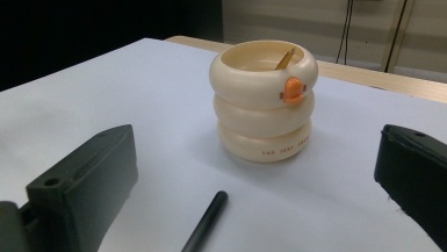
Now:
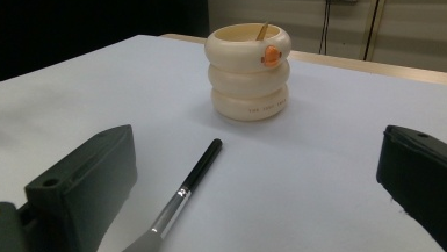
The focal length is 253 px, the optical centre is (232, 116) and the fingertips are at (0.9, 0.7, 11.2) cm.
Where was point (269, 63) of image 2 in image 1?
[290, 99]
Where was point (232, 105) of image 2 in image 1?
[243, 143]
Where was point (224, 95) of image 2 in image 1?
[233, 132]
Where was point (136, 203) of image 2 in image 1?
out of view
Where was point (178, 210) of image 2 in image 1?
out of view
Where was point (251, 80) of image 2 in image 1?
[266, 118]
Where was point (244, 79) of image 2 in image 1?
[258, 116]
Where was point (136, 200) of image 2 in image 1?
out of view
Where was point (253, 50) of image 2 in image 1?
[271, 82]
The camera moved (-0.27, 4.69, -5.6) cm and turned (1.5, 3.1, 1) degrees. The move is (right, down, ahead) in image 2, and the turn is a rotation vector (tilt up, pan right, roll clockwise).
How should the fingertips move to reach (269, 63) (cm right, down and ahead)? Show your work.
In image 1: (290, 99)
Lens distortion: small
With the camera's turn undone = (290, 99) rotated by (-1.5, -3.1, -1) degrees = (275, 105)
Parallax in y = 105 - 63 = 42 px
Pixels from centre = 105 - 116 = -11 px
Depth = (focal length · move down - pixels from centre · move ahead) / parallax = (253 · 4.69 - (-11) · (-5.6)) / 42 = (1186.57 - 61.6) / 42 = 1124.97 / 42 = 26.8 cm
Right of the camera = (x - centre x) · depth / focal length = (269 - 232) · 26.8 / 253 = 3.9 cm
Down from the camera = (y - centre y) · depth / focal length = (63 - 116) · 26.8 / 253 = -5.6 cm
From the fingertips = (right, down, depth) - fingertips = (3.9, -5.6, 26.8) - (0.9, 0.7, 11.2) = (3.0, -6.3, 15.6) cm
Would closing now pinch that exact spot? no
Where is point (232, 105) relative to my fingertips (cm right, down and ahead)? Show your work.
In image 1: (243, 143)
Lens distortion: small
With the camera's turn undone = (243, 143) rotated by (-1.5, -3.1, -1) degrees = (230, 150)
Parallax in y = 150 - 105 = 45 px
Pixels from centre = 150 - 116 = 34 px
Depth = (focal length · move down - pixels from centre · move ahead) / parallax = (253 · 4.69 - 34 · (-5.6)) / 45 = (1186.57 - (-190.4)) / 45 = 1376.97 / 45 = 30.6 cm
Right of the camera = (x - centre x) · depth / focal length = (232 - 232) · 30.6 / 253 = 0.0 cm
Down from the camera = (y - centre y) · depth / focal length = (105 - 116) · 30.6 / 253 = -1.3 cm
From the fingertips = (right, down, depth) - fingertips = (0.0, -1.3, 30.6) - (0.9, 0.7, 11.2) = (-0.9, -2.0, 19.4) cm
Would closing now pinch that exact spot? no
